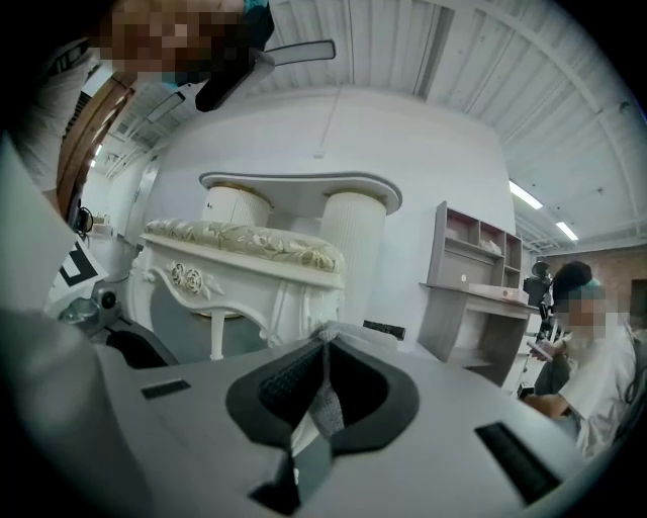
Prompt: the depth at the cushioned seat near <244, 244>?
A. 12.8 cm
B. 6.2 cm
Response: A.

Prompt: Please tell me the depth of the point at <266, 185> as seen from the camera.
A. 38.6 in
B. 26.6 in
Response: B.

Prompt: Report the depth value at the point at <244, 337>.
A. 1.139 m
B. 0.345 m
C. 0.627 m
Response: C.

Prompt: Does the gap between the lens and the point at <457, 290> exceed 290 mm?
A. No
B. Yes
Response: B.

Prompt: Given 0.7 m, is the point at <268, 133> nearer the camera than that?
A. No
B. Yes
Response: A.

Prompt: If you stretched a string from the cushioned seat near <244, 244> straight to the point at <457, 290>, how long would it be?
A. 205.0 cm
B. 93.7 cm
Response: B.

